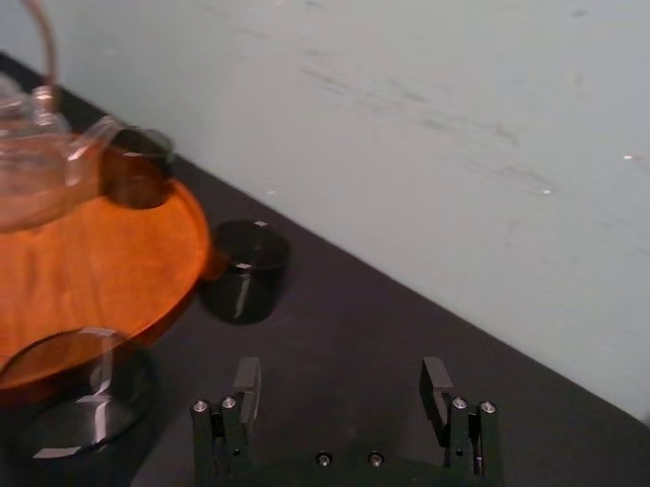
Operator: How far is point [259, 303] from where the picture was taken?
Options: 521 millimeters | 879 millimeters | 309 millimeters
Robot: 309 millimeters
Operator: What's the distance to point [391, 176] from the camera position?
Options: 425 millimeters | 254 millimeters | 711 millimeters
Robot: 425 millimeters
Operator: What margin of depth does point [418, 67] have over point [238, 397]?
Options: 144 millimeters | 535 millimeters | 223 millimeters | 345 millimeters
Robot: 223 millimeters
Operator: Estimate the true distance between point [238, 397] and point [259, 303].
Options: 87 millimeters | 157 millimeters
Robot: 157 millimeters
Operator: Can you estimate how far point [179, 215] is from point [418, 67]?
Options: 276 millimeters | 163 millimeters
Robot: 276 millimeters
